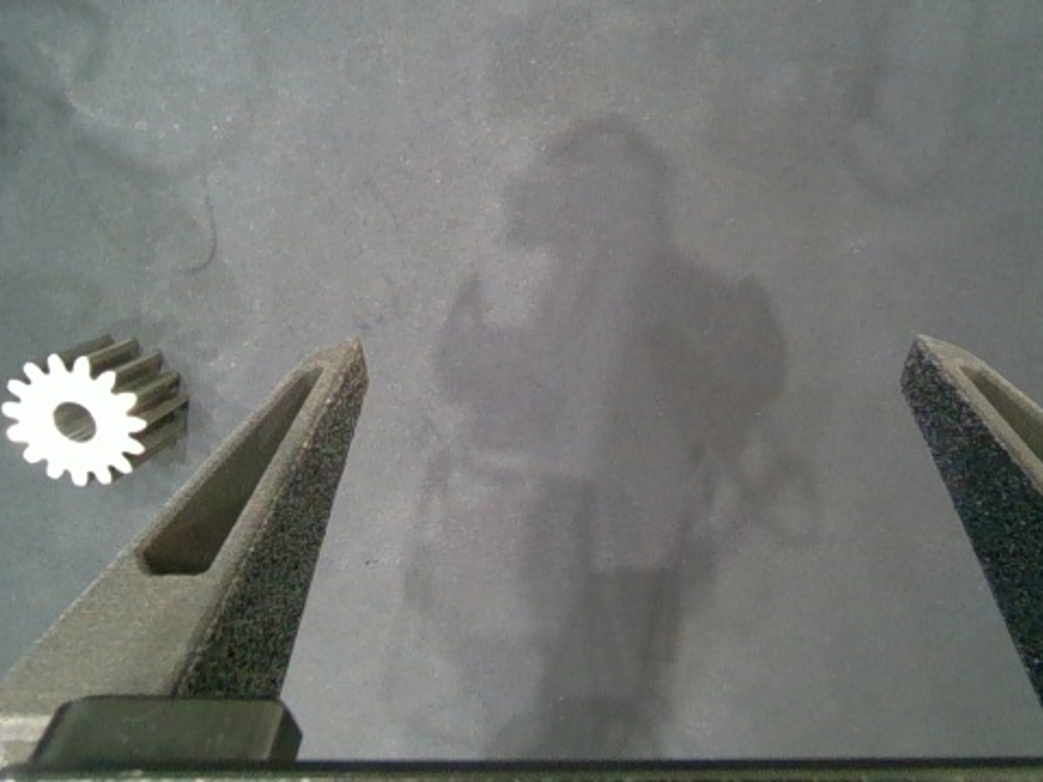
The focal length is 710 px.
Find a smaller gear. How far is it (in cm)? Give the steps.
Pixel: (98, 402)
Endpoints: (72, 349), (118, 474)
Size in the image = √((118 − 72)² + (474 − 349)²) = 133 px
Real size ≈ 4.8 cm
Depth = focal length × real size ÷ size in the image = 710 × 4.8 ÷ 133 = 25.6 cm
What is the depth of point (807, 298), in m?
0.264
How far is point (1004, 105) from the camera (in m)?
0.244
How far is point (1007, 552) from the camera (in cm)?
9.5
